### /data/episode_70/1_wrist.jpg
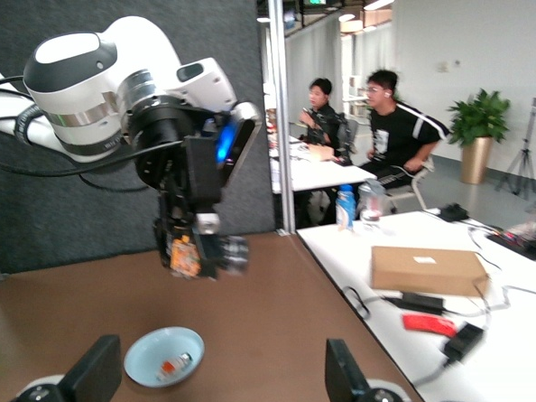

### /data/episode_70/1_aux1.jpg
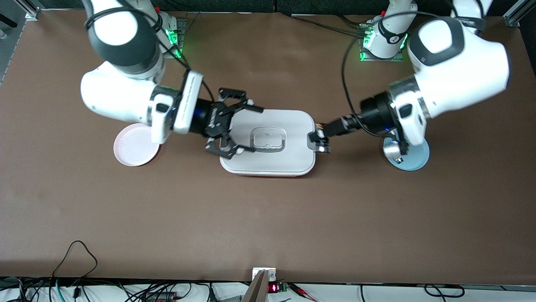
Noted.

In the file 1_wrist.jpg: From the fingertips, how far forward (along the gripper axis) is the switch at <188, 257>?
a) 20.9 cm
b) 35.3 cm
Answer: a)
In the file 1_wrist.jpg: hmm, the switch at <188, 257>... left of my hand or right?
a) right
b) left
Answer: b)
